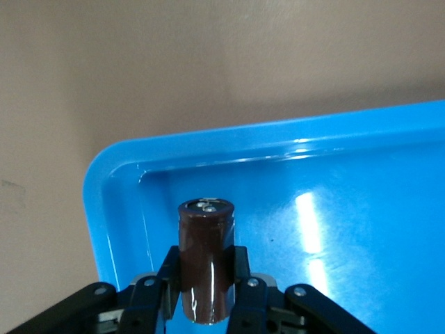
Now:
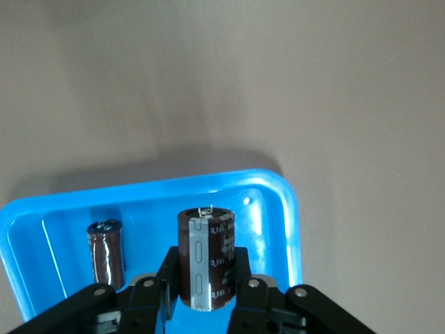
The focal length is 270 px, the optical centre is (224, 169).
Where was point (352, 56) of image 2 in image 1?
out of view
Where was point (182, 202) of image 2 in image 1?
[337, 163]
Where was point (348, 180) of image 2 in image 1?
out of view
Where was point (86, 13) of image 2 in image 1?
out of view
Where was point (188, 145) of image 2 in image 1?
[354, 77]
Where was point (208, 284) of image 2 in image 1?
moved
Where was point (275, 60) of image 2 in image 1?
out of view
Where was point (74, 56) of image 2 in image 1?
out of view
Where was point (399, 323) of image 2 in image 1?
out of view
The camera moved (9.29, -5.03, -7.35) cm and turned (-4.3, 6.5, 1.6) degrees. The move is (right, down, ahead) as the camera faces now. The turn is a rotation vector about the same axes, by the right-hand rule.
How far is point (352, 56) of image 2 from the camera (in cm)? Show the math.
Same point in image 1: out of view, so can't triangulate
Depth ≈ 22.7 cm
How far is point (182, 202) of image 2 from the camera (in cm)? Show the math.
Same point in image 1: (337, 163)
Lens distortion: small
With the camera's turn undone = (337, 163) rotated by (4.3, -6.5, -1.6) degrees = (302, 141)
Disparity in x = 302 - 182 = 120 px
Pixels from centre = 302 - 224 = 78 px
Depth = (focal length × move right - pixels from centre × move ahead) / disparity = (270 × 9.29 - 78 × (-7.35)) / 120 = (2508.3 - (-573.3)) / 120 = 3081.6 / 120 = 25.7 cm
